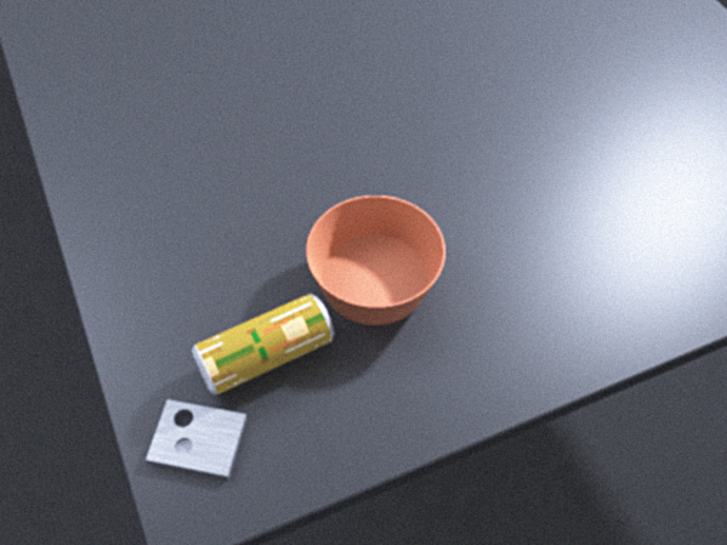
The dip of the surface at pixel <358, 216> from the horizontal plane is 76 degrees.
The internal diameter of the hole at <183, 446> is 0.017m.
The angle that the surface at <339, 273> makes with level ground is 0 degrees.
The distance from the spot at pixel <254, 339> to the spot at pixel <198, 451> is 0.117m.
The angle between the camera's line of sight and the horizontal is 55 degrees.
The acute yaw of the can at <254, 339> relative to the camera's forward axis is 60 degrees.
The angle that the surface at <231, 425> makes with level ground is 0 degrees.
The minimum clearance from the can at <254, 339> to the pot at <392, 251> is 0.010m.
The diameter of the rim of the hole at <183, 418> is 0.019m.
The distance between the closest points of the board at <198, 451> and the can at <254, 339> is 0.013m.
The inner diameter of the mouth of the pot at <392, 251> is 0.138m.
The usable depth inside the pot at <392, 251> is 0.050m.
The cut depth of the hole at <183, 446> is 0.005m.
